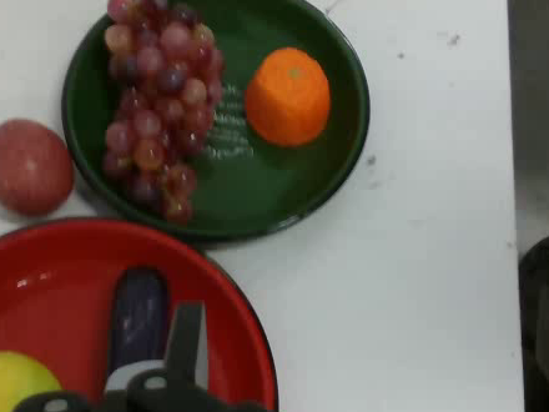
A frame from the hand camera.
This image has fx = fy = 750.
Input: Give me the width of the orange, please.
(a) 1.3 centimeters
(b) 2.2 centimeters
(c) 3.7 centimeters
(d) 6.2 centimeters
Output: d
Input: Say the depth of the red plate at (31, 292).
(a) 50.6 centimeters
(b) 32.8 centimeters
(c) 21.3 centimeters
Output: a
